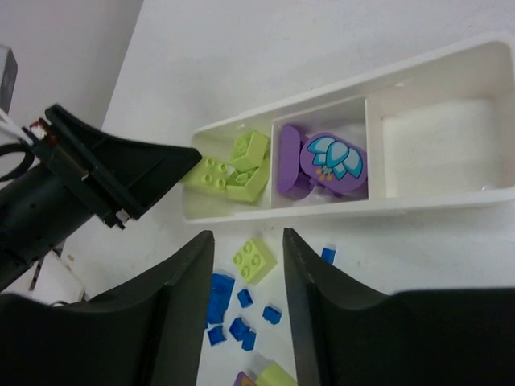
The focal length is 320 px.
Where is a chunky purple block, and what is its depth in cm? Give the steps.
Pixel: (335, 162)
Opposite edges: (326, 187), (349, 142)
Size in the image = √((349 − 326)² + (187 − 142)²) = 51 px
True size ≈ 3.9 cm
Depth = focal length × true size ÷ size in the image = 320 × 3.9 ÷ 51 = 24.5 cm
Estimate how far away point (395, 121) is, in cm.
25.9
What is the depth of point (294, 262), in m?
0.102
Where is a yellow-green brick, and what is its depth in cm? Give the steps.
Pixel: (254, 260)
Opposite edges: (240, 274), (267, 247)
Size in the image = √((267 − 240)² + (274 − 247)²) = 38 px
True size ≈ 3.6 cm
Depth = focal length × true size ÷ size in the image = 320 × 3.6 ÷ 38 = 30.3 cm
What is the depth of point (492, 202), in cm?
16.2
